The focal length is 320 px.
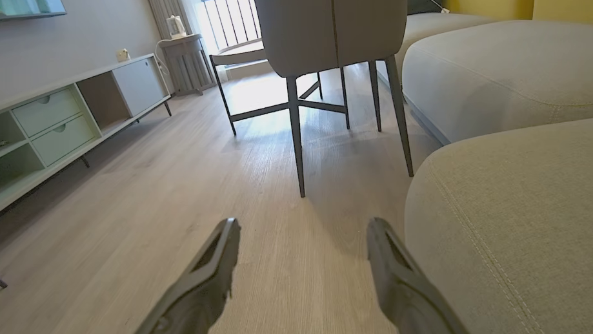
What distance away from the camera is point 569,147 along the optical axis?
391 millimetres

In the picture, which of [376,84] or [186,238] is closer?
[186,238]

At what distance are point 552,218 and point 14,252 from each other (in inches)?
69.40

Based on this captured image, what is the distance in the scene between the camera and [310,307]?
2.300ft

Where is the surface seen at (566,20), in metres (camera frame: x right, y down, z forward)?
(1.101, -0.599, 1.265)

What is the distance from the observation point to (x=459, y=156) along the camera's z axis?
464 mm

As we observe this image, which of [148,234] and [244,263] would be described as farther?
[148,234]

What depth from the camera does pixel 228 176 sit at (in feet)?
4.792

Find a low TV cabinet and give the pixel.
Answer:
(17, 132)

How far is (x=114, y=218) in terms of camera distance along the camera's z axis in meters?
1.358

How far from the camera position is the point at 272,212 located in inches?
43.13

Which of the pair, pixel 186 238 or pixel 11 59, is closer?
pixel 186 238

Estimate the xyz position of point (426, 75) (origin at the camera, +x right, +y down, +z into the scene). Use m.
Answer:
(0.496, -0.345, 1.209)

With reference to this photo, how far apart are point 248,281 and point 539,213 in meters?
0.680

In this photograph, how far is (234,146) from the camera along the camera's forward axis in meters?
1.799

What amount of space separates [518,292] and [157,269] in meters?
0.955

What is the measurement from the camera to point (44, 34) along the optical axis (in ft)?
7.259

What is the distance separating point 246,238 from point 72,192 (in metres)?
1.319
